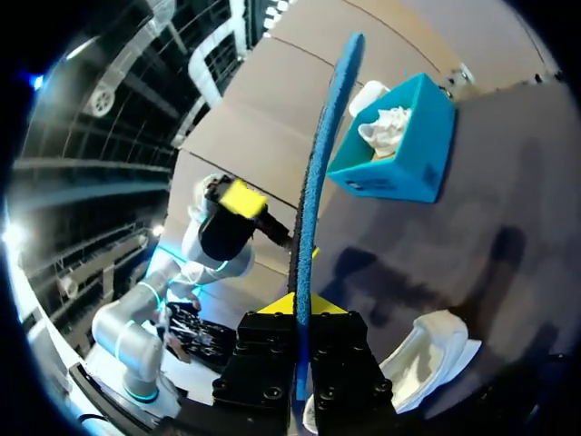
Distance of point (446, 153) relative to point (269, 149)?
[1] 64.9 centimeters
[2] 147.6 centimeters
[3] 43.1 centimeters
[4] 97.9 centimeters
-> [2]
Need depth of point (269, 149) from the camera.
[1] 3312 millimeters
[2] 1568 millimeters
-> [2]
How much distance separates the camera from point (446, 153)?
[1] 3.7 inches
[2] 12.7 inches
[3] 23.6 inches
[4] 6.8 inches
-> [2]
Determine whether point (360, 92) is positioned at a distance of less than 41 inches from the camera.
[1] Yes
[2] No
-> [2]
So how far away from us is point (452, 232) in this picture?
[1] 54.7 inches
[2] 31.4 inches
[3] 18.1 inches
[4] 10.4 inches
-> [4]
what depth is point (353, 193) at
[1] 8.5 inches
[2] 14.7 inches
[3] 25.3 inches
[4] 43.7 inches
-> [3]
